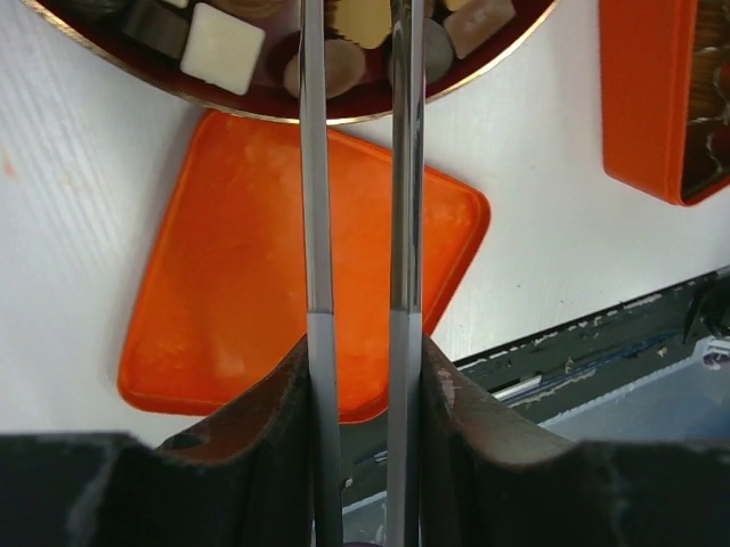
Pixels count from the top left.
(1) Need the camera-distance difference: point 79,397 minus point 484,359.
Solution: -0.129 m.
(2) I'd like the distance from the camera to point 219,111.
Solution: 0.203 m.
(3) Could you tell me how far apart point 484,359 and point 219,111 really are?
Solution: 0.288 m.
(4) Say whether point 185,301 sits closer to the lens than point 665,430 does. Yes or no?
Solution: Yes.
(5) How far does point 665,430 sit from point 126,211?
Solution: 0.675 m.
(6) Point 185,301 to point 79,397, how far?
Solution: 0.081 m.
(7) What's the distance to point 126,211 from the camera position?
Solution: 0.234 m.
